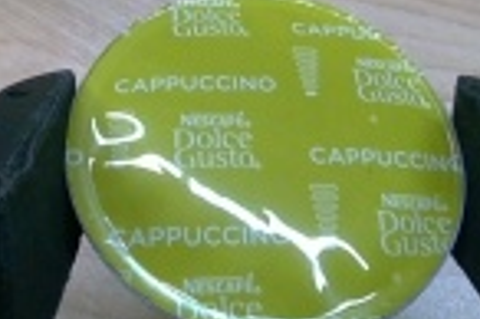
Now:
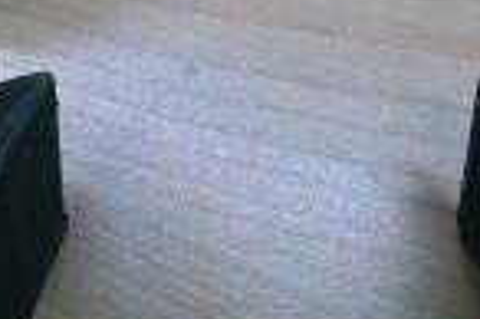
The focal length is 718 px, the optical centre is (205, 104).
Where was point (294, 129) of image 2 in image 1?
out of view
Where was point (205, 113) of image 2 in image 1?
out of view
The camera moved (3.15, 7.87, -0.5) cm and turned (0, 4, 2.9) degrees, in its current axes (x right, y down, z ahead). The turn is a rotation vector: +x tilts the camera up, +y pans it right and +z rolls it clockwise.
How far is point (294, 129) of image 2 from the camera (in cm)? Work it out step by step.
In image 1: out of view, so can't triangulate
Estimated depth ~ 11.5 cm
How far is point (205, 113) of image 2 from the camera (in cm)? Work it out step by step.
In image 1: out of view, so can't triangulate
Estimated depth ~ 11.7 cm
